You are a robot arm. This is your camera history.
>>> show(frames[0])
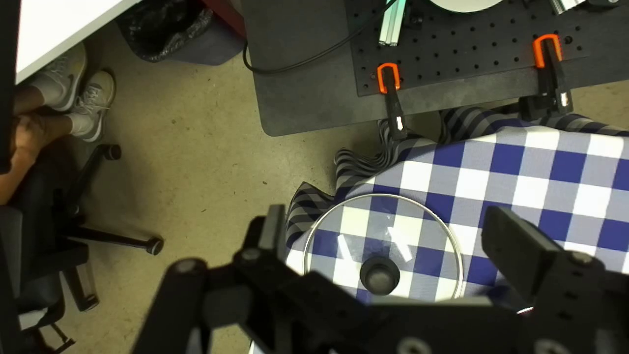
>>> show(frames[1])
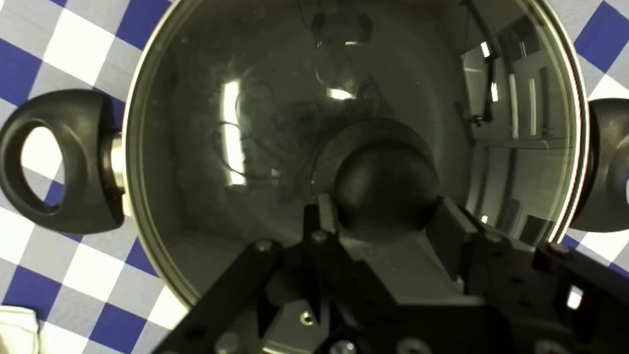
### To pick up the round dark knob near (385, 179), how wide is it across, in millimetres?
47 millimeters

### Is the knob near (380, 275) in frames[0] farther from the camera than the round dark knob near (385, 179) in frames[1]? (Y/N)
Y

